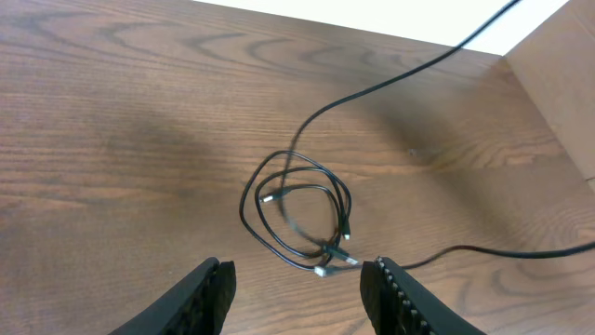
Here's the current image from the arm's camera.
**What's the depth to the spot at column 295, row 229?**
The depth is 38.5 cm.

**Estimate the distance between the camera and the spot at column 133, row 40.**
Approximately 42.1 cm.

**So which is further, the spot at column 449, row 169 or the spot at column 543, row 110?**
Looks like the spot at column 543, row 110.

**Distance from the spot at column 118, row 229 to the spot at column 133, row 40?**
That's roughly 27.2 cm.

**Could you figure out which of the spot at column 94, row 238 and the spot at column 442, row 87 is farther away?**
I'd go with the spot at column 442, row 87.

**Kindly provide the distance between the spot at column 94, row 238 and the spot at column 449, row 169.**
~55.0 cm

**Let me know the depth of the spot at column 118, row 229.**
It's roughly 30.9 cm from the lens.

